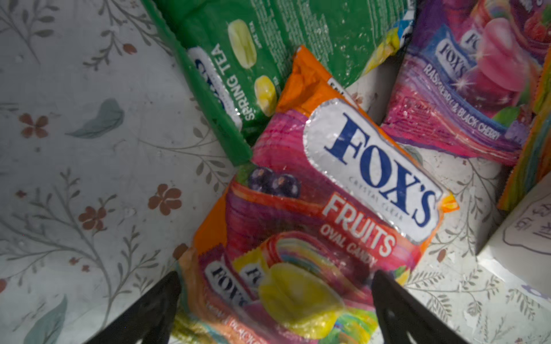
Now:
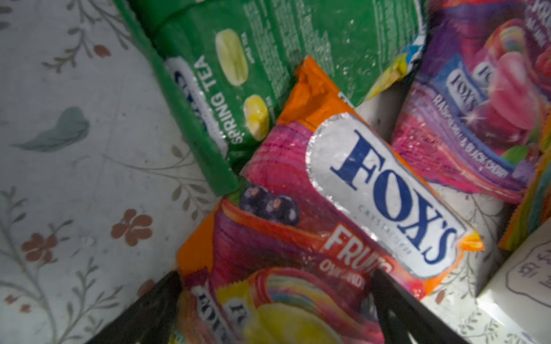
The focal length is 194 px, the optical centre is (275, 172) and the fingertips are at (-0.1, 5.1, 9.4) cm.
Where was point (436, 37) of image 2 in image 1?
[425, 11]
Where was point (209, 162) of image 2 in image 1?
[227, 136]
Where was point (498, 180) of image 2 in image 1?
[491, 142]
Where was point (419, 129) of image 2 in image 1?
[412, 98]
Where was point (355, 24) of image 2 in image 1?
[349, 5]
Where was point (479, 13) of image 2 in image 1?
out of view
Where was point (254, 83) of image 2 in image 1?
[262, 65]
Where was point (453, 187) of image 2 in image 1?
[449, 152]
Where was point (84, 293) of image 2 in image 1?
[130, 256]
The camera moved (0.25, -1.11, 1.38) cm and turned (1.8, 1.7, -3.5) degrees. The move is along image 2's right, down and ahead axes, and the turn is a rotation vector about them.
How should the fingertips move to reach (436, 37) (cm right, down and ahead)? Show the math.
Same point in image 1: (425, 11)
Lens distortion: small
Without the rotation = (425, 11) rotated by (-1.8, -1.7, 3.5) degrees = (421, 33)
Disparity in x = 421 - 436 = -15 px
Pixels from centre = 421 - 275 = 146 px
Depth = (focal length × move right - pixels from centre × move ahead) / disparity = (194 × 0.25 - 146 × 1.38) / (-15) = (48.5 - 201.48) / (-15) = -152.98 / (-15) = 10.2 cm
Right of the camera ≈ 8.5 cm
Down from the camera ≈ -6.7 cm
Offset = (right, down, depth) - fingertips = (8.5, -6.7, 10.2) - (-0.1, 5.1, 9.4) = (8.6, -11.8, 0.8) cm
Would the fingertips close on that exact spot? no
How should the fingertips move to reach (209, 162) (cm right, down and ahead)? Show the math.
Same point in image 1: (227, 136)
Lens distortion: small
Without the rotation = (227, 136) rotated by (-1.8, -1.7, 3.5) degrees = (223, 139)
Disparity in y = 139 - 162 = -23 px
Pixels from centre = 139 - 172 = -33 px
Depth = (focal length × move down - pixels from centre × move ahead) / disparity = (194 × (-1.11) - (-33) × 1.38) / (-23) = (-215.34 - (-45.54)) / (-23) = -169.8 / (-23) = 7.4 cm
Right of the camera = (x - centre x) × depth / focal length = (209 - 275) × 7.4 / 194 = -2.5 cm
Down from the camera = (y - centre y) × depth / focal length = (162 - 172) × 7.4 / 194 = -0.4 cm
Offset = (right, down, depth) - fingertips = (-2.5, -0.4, 7.4) - (-0.1, 5.1, 9.4) = (-2.4, -5.5, -2.0) cm
Would the fingertips close on that exact spot? no
